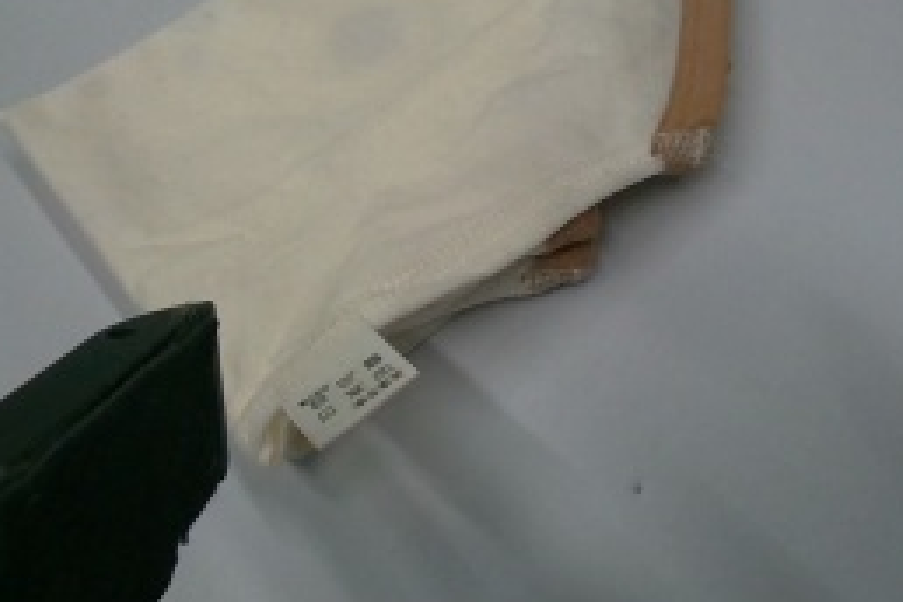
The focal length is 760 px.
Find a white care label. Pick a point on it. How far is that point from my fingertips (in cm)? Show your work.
Where the fingertips would meet: pixel (576, 313), depth ≈ 11.2 cm
White care label: pixel (355, 372), depth ≈ 12.4 cm
Ahead = object depth - fingertip depth = 12.4 - 11.2 = 1.2 cm
Right of the fingertips ≈ -3.5 cm
Down from the fingertips ≈ 1.0 cm
Straight-line distance = sqrt(ahead^2 + right^2 + down^2) = sqrt(1.2^2 + (-3.5)^2 + 1.0^2) = 3.8 cm
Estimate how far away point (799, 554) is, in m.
0.128
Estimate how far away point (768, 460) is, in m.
0.137
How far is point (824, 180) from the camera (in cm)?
16.9
